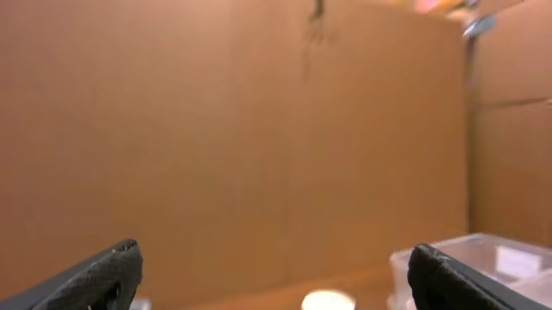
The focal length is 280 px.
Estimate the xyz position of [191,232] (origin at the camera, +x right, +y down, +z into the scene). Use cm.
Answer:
(-18.8, 16.7, 61.3)

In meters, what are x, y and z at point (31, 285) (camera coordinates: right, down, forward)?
(-0.456, 0.242, 0.517)

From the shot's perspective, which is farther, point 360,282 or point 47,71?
point 360,282

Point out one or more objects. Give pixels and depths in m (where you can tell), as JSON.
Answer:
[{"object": "blurred cup", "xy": [327, 302]}, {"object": "brown cardboard wall", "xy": [260, 129], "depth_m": 0.668}]

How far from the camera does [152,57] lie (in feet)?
1.89

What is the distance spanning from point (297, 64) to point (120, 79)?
1.310ft

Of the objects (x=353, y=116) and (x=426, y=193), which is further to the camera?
(x=426, y=193)

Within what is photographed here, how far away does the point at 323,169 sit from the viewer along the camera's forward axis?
741 mm

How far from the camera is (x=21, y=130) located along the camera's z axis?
499 millimetres

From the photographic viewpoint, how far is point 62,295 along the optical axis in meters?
0.06

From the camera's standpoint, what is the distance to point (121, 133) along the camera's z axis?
558mm

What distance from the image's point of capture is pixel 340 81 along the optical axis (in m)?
0.75

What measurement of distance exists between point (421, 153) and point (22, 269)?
1016 mm

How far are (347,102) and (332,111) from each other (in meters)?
0.06

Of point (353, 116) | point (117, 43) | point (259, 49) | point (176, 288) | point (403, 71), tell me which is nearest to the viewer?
point (117, 43)

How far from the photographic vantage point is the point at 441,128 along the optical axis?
0.91 meters

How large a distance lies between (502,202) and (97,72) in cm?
120.0

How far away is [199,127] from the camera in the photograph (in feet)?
2.02
